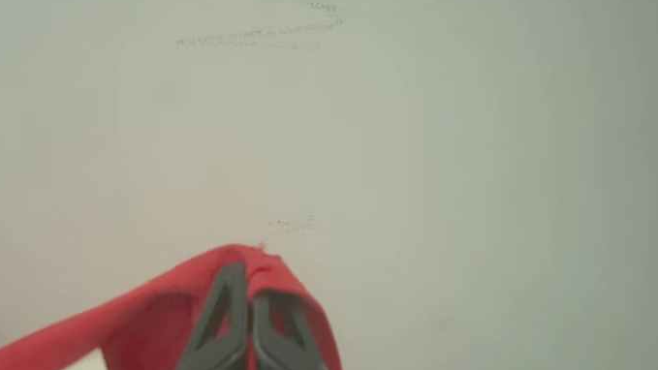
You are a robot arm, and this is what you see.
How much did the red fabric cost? can't tell from the photo
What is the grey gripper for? grasping and holding things
Estimate the distance that separates the pale wall at (520, 122) and pixel (502, 110). 0.5 inches.
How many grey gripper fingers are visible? There are two grey gripper fingers.
